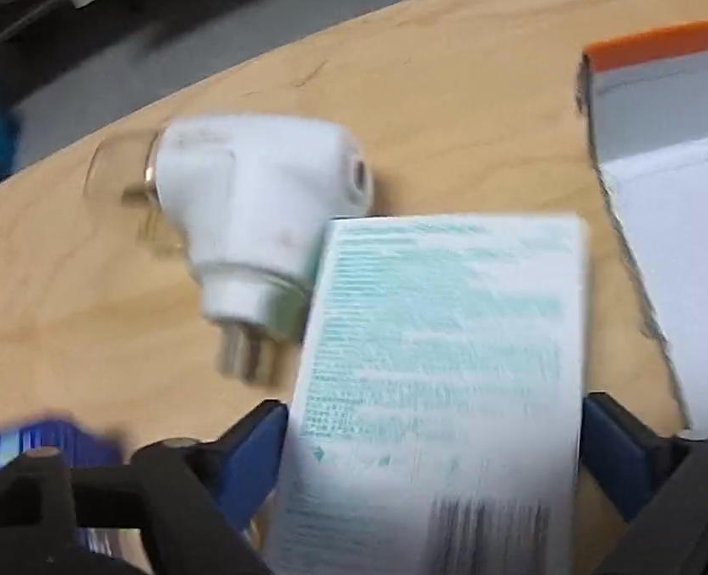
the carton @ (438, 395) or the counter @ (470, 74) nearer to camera carton
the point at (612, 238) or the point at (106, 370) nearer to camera point at (612, 238)
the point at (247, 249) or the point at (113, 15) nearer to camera point at (247, 249)
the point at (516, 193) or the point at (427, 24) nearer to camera point at (516, 193)
